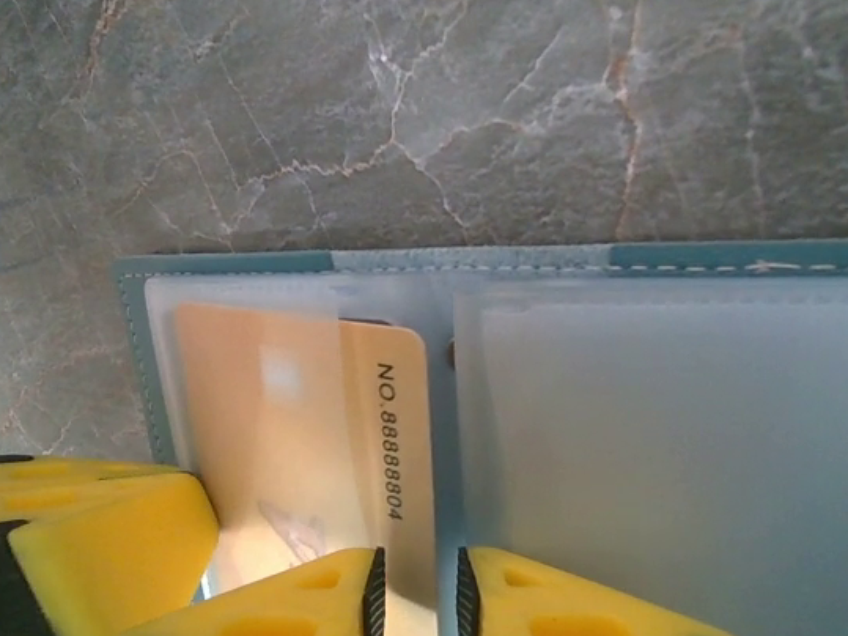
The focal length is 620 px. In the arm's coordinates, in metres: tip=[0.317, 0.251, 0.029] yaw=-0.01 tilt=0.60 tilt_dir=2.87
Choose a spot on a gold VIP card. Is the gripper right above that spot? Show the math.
Gold VIP card: at (307, 406)
Spot straight below the gripper: (430, 566)
Gap right in the picture ≈ -0.023 m
Gap up in the picture ≈ 0.021 m
Picture right, in the arm's axes = (cos(yaw), sin(yaw)) = (cos(-0.01), sin(-0.01)) = (1.000, -0.010)
Picture up, in the arm's axes = (-sin(yaw), cos(yaw)) = (0.010, 1.000)
Move = gap right × picture right + gap up × picture up = -0.023 × (1.000, -0.010) + 0.021 × (0.010, 1.000) = (-0.023, 0.021) m
Goal = tip + move = (0.317, 0.251) + (-0.023, 0.021) = (0.294, 0.272) m
Length of the move = √((-0.023)² + 0.021²) = 0.031 m
Lined up (within 0.02 m)? 0.031 ≥ 0.02, so no
